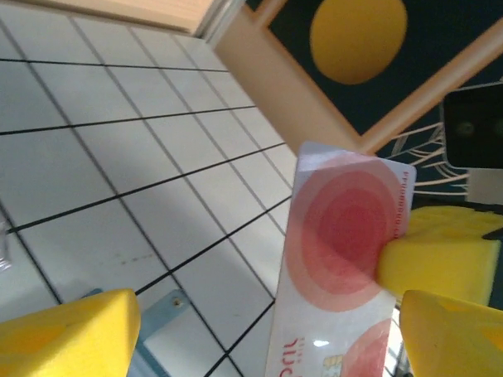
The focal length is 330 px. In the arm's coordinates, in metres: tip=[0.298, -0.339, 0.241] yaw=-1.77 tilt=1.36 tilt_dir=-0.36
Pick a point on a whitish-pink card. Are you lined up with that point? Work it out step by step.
Whitish-pink card: at (344, 251)
Spot straight below the gripper: below the picture
Offset right in the picture ≈ 0.020 m
Offset up in the picture ≈ 0.020 m
Picture right, in the arm's axes = (cos(yaw), sin(yaw)) = (cos(-1.77), sin(-1.77)) = (-0.198, -0.980)
Picture up, in the arm's axes = (-sin(yaw), cos(yaw)) = (0.980, -0.198)
Move = offset right × picture right + offset up × picture up = 0.020 × (-0.198, -0.980) + 0.020 × (0.980, -0.198) = (0.016, -0.024) m
New position = tip + move = (0.298, -0.339) + (0.016, -0.024) = (0.314, -0.363) m
Length of the move = √(0.016² + (-0.024)²) = 0.029 m
Lined up (within 0.02 m)? 0.029 ≥ 0.02, so no
